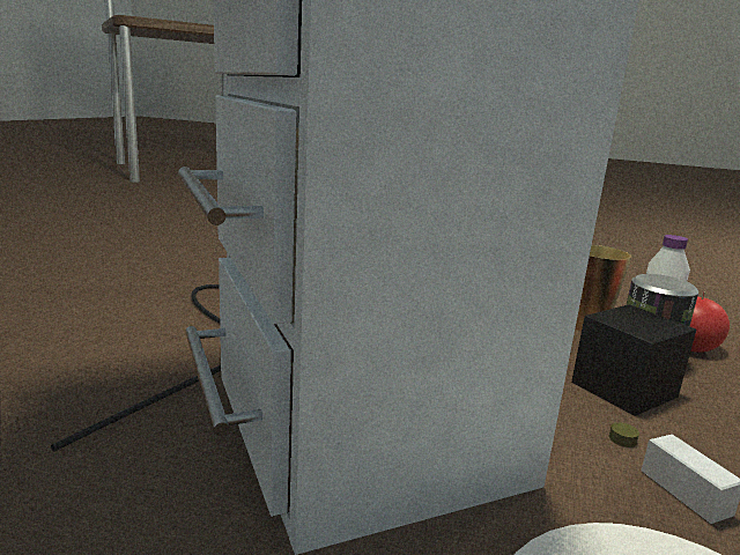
Can you tell how far the box @ (633,357) is from the camera?

0.589 meters

If you stretched a string from the spot at (618,38) straight to the block @ (692,478), how long would it be?

0.347 meters

Out of the spot at (337,339) and the block @ (692,478), which is closer in?

The spot at (337,339)

How much more distant than the spot at (370,473) is the spot at (739,200)?

1.751 meters

Measure the box @ (633,357) to the cap @ (623,435), straight line.

0.089 meters

how far away is the cap @ (623,435) from the camera in this shot

0.540 meters

Distance from camera: which is greater, the spot at (206,312) or the spot at (618,38)?

The spot at (206,312)

From this vantage point, how far off is the spot at (465,479)?

0.436 meters

